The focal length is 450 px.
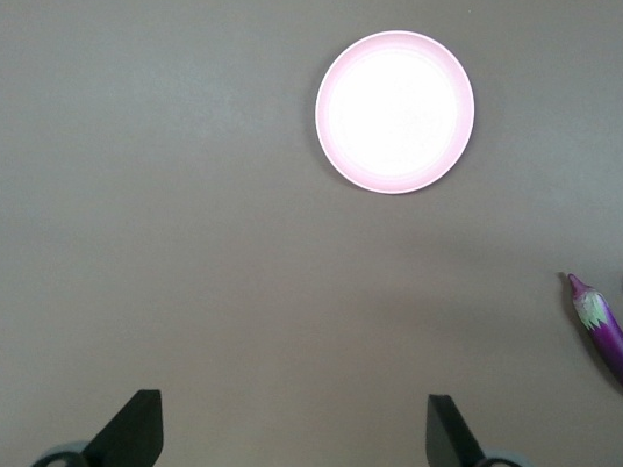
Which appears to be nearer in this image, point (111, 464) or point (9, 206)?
point (111, 464)

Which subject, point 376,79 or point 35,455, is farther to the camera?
point 35,455

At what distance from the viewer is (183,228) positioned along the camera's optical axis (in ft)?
2.092

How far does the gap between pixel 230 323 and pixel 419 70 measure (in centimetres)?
43.0

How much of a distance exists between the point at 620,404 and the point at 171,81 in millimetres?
777

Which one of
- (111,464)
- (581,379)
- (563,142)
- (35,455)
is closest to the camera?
(111,464)

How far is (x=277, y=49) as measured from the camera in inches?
23.34

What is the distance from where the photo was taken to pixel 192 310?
655mm

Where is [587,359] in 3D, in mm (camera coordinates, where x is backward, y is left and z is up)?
(-621, -393, -180)

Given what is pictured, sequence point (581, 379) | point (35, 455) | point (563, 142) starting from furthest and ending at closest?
point (35, 455), point (581, 379), point (563, 142)

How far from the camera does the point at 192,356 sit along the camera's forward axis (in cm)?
66.5

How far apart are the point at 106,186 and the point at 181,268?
0.508 ft

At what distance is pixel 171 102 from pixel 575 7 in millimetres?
530

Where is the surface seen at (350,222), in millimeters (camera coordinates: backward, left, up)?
(-618, -53, 15)

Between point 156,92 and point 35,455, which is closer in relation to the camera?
point 156,92

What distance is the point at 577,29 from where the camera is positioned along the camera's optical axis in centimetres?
56.1

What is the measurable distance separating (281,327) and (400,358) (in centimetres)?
17.7

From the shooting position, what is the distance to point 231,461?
68.6cm

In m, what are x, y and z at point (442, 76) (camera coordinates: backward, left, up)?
(-0.569, -0.165, 0.198)

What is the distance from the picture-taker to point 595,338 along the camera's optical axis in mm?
593

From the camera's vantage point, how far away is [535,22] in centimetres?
56.4

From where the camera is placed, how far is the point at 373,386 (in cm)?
65.0

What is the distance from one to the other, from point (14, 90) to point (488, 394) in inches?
31.10
